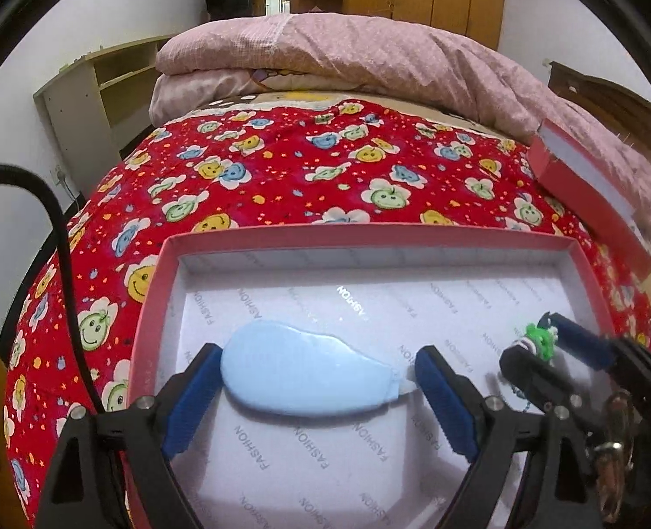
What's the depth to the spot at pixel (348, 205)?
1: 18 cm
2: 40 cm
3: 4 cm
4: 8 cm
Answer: 1
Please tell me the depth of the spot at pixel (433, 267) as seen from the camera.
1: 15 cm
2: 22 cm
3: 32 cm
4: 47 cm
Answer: 1
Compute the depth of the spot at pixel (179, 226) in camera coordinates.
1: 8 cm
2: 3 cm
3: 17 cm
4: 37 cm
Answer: 3
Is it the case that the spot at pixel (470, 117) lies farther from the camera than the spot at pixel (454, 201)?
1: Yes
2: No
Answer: 1
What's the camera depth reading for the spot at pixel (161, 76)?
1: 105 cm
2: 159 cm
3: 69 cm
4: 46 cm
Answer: 4
